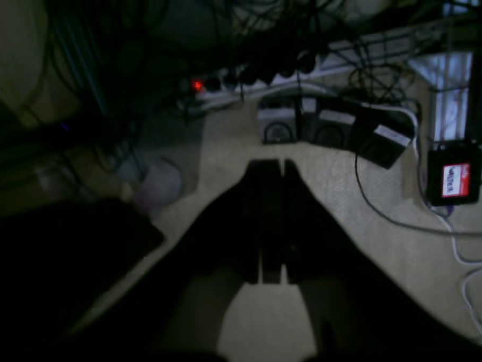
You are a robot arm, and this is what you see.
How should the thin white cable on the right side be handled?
It should be lifted gently without pulling it taut, so that its connections are not strained.
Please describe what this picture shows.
The picture shows a dimly lit, cluttered surface with dark box-shaped adapters, tangled cables and a small glowing red light, with a dark gripper in the foreground.
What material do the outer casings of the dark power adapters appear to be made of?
Hard plastic
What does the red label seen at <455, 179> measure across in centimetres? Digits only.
5.4
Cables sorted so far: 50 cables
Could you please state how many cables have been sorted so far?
A total of 50 cables have been sorted so far.
